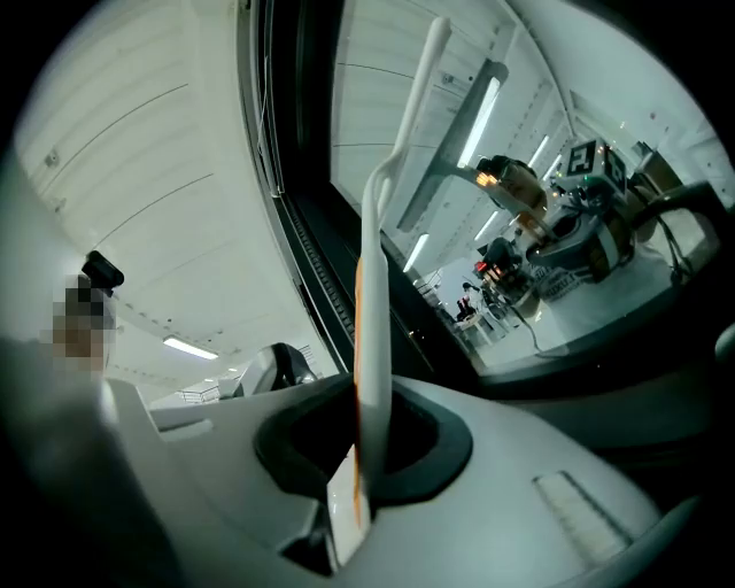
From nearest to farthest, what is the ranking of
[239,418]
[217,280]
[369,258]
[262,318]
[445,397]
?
[239,418]
[445,397]
[369,258]
[217,280]
[262,318]

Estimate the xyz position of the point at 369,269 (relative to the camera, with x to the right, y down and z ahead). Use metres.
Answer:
(0.000, -0.012, 0.097)

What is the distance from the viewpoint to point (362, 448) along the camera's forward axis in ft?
0.228

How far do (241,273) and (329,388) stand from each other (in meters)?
2.356

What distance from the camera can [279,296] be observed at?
8.559 feet

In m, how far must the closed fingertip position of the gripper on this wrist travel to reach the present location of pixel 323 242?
0.340

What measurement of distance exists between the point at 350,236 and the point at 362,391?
14.89 inches

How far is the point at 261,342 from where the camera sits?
3.456 metres

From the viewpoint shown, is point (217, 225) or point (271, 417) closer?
point (271, 417)

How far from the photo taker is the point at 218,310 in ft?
6.689

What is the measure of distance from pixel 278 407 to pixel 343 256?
338 millimetres

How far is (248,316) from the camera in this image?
2.544m

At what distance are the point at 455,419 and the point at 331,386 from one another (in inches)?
2.33

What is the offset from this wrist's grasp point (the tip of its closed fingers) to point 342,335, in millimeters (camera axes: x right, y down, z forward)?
(-44, 33, 210)

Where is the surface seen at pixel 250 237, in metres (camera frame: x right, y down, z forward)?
(-1.227, -0.544, 1.544)

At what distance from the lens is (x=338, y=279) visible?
0.349 metres

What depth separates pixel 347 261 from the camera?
368 millimetres

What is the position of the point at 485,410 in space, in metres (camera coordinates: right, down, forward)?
(0.049, 0.051, 0.057)

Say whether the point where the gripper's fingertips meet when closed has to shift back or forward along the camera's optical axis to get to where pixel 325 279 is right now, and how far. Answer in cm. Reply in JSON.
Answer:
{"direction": "forward", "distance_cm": 24.4}

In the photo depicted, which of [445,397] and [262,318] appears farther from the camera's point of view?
[262,318]

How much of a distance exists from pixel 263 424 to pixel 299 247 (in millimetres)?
415

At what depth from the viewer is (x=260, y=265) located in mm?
1908

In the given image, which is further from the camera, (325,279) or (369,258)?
(325,279)

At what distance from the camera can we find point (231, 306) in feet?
7.022

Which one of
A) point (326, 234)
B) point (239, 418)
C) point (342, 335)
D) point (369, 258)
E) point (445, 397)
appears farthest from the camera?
point (326, 234)

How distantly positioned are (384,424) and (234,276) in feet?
7.903

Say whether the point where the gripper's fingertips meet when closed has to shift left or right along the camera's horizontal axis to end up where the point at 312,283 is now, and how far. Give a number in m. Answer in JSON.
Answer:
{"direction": "left", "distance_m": 0.118}
